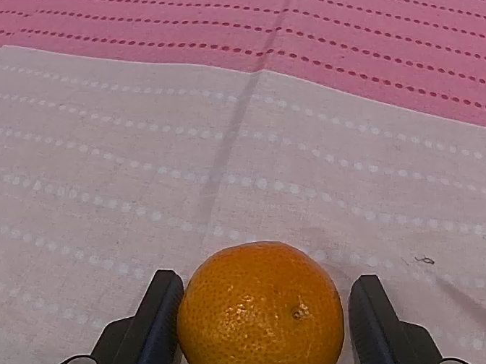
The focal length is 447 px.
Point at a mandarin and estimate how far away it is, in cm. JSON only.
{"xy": [261, 327], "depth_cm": 9.3}
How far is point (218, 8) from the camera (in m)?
0.222
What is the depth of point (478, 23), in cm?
22.0
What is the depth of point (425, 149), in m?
0.163
